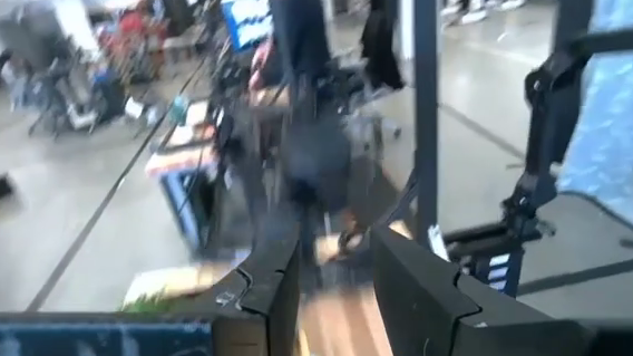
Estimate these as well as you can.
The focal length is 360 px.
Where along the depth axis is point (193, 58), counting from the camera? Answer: 5.03 meters
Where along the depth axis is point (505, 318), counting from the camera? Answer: 0.06 meters
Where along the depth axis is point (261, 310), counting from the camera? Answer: 0.06 meters
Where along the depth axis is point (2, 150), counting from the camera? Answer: 4.90 meters
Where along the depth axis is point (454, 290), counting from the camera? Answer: 0.07 meters
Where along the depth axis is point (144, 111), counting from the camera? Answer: 5.08 meters
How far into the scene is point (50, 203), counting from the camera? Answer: 3.46 meters
